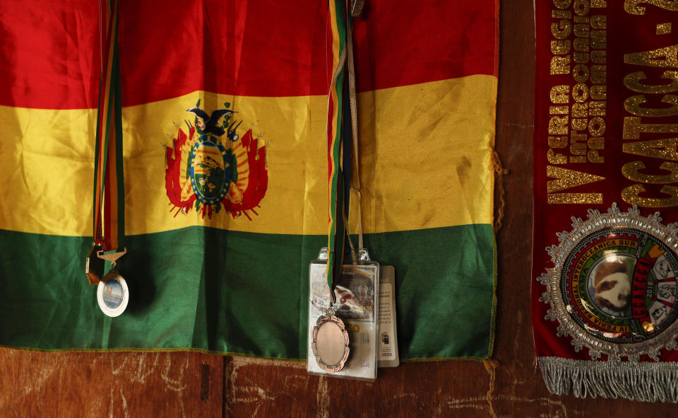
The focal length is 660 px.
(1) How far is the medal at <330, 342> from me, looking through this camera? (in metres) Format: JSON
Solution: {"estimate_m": 0.778}
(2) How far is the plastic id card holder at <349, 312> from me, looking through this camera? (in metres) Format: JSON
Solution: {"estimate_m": 0.787}
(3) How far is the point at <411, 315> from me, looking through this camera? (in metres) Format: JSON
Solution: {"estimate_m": 0.795}
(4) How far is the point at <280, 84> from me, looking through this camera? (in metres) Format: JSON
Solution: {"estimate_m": 0.838}
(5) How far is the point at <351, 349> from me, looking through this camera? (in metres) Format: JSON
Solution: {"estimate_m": 0.779}
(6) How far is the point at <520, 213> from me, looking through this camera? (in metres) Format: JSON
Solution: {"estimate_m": 0.781}
